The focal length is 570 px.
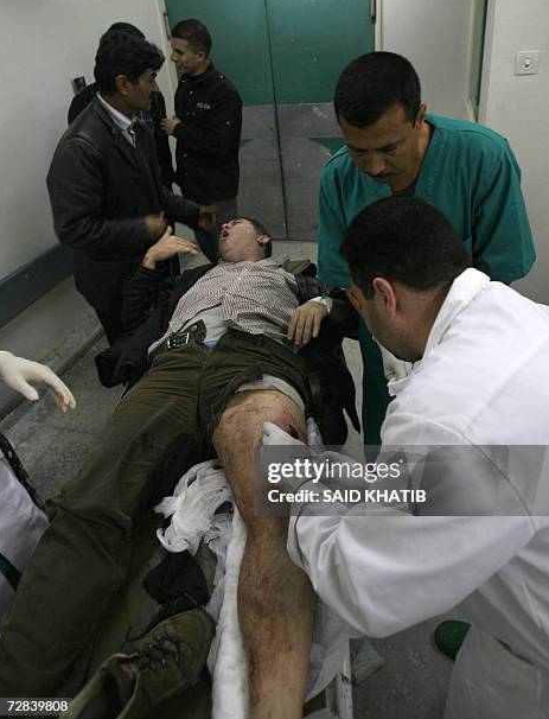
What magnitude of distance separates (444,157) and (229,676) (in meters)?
1.36

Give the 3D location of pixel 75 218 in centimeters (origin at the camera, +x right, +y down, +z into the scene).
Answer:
(-77, -54, 220)

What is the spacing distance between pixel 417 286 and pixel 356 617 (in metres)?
0.56

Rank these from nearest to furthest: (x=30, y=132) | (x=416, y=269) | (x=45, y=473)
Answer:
(x=416, y=269) → (x=45, y=473) → (x=30, y=132)

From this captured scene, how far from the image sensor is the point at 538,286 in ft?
9.30

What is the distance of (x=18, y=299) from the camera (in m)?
2.75

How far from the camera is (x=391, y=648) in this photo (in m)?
1.68

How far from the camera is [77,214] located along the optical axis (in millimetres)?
2186

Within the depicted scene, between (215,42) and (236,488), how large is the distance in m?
3.33

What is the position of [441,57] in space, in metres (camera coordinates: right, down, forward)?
(1.02, -1.84, 3.48)

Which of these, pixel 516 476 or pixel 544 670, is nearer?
pixel 516 476

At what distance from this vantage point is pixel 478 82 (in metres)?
3.00

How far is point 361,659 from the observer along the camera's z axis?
1624 millimetres

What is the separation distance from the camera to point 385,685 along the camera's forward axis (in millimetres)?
1595

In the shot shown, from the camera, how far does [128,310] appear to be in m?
2.25

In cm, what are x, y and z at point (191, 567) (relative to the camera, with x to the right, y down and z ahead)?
(-20, 51, 139)

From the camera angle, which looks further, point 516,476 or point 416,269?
point 416,269

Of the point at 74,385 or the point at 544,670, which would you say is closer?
the point at 544,670

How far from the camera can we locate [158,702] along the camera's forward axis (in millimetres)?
1110

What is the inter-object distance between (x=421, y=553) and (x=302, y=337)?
1.22 meters

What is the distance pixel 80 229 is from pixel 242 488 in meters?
1.30

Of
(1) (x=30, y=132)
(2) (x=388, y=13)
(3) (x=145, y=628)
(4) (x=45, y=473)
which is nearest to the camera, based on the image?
(3) (x=145, y=628)

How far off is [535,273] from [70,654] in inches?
101
